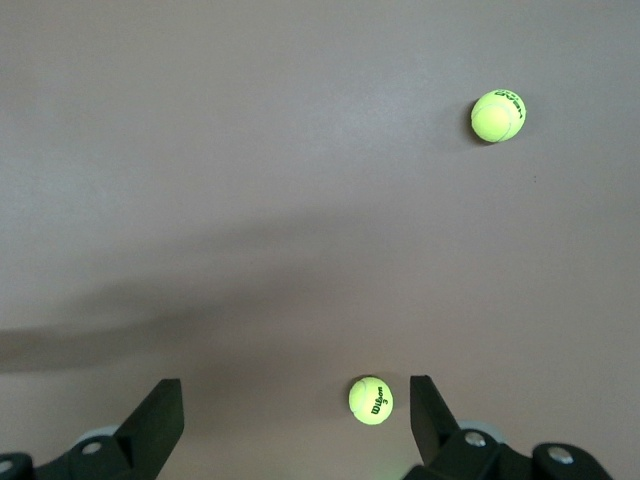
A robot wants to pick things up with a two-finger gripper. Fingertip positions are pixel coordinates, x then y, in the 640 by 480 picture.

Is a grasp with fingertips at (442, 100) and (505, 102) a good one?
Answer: No

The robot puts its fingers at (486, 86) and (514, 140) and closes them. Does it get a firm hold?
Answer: Yes

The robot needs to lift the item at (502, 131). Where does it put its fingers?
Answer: [[489, 84], [501, 148]]

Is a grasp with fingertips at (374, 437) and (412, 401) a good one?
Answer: No

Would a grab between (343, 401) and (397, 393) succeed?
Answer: Yes

